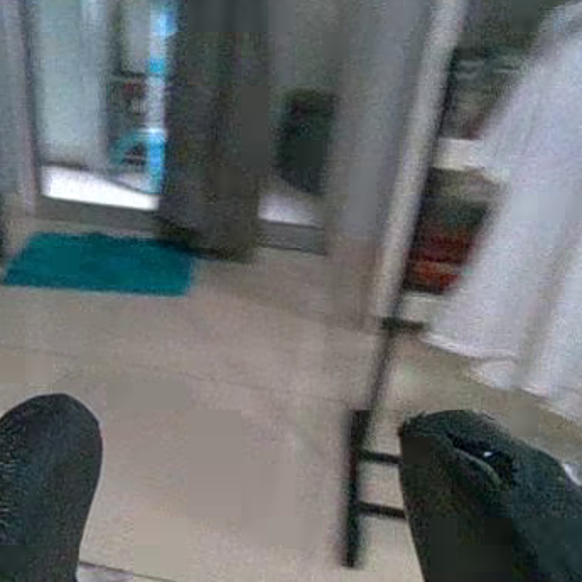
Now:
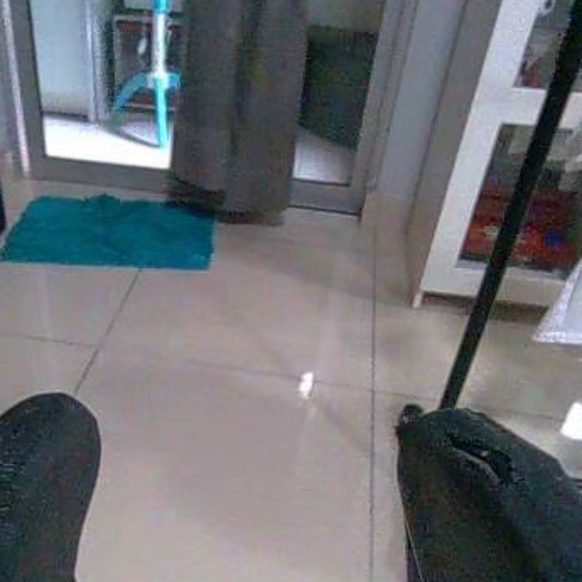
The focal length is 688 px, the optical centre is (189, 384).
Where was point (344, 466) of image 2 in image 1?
[294, 459]
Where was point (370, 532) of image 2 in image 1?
[312, 513]
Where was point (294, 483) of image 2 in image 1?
[248, 472]
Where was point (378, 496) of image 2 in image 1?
[322, 484]
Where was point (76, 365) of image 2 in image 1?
[65, 373]
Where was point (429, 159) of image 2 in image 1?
[384, 203]
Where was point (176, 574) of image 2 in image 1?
[137, 542]
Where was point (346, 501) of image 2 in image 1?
[293, 488]
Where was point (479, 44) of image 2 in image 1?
[416, 102]
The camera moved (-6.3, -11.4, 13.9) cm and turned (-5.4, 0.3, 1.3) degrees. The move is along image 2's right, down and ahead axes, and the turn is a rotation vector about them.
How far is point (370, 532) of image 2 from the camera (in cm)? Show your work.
In image 1: (312, 513)
Lens distortion: small
Corrected for the turn = (312, 513) rotated by (5.4, -0.3, -1.3) degrees = (309, 444)
Disparity in y = 444 - 532 = -88 px
Pixels from centre = 444 - 384 = 60 px
Depth = (focal length * move down - pixels from centre * move ahead) / disparity = (688 * (-11.4) - 60 * 13.9) / (-88) = (-7843.2 - 834) / (-88) = -8677.2 / (-88) = 98.6 cm
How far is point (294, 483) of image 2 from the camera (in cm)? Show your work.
In image 1: (248, 472)
Lens distortion: small
Corrected for the turn = (248, 472) rotated by (5.4, -0.3, -1.3) degrees = (245, 405)
Disparity in y = 405 - 483 = -78 px
Pixels from centre = 405 - 384 = 21 px
Depth = (focal length * move down - pixels from centre * move ahead) / disparity = (688 * (-11.4) - 21 * 13.9) / (-78) = (-7843.2 - 291.9) / (-78) = -8135.1 / (-78) = 104.3 cm
